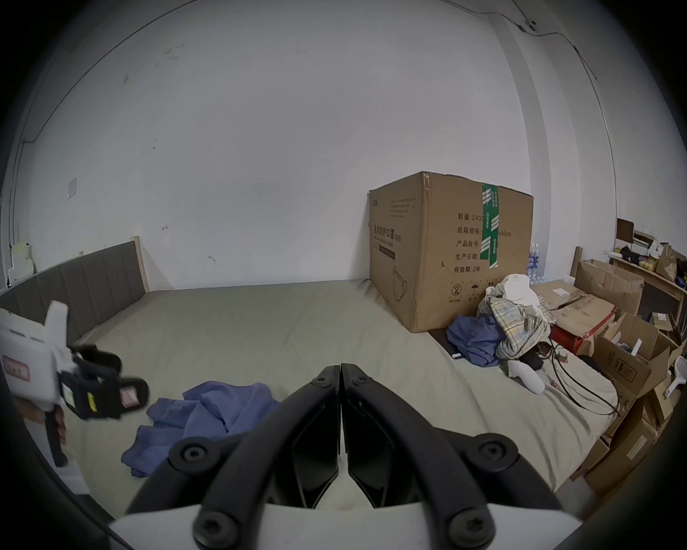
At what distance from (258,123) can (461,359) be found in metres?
1.386

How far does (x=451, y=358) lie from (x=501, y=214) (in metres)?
0.503

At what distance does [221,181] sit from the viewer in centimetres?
96.7

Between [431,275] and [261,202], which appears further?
[261,202]

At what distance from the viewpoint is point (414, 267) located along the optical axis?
0.626 meters

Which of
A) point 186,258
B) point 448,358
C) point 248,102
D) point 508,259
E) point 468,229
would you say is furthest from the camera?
point 186,258

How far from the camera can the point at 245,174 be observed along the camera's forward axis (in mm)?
981

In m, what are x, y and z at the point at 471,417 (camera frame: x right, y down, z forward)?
(0.258, 0.290, 0.310)

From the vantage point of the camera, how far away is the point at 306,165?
101.5 centimetres

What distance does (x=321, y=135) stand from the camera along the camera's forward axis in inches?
38.32

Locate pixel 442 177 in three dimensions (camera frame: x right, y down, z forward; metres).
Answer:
(0.281, -0.276, 0.517)

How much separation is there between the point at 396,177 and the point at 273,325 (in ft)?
3.266

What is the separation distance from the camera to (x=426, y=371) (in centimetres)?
46.5

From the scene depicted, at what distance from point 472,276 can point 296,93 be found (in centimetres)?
126.0

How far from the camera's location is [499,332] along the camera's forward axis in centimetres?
46.3

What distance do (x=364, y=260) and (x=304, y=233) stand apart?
374 millimetres

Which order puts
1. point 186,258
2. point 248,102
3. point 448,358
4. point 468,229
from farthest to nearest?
point 186,258
point 248,102
point 468,229
point 448,358

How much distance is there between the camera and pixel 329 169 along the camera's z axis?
1038 mm

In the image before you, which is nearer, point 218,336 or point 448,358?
point 448,358

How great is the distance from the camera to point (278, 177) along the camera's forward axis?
101.4cm

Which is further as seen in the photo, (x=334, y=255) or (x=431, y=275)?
(x=334, y=255)

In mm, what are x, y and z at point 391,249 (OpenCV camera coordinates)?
(191, -103, 828)

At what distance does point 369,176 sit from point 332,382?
116.1 cm
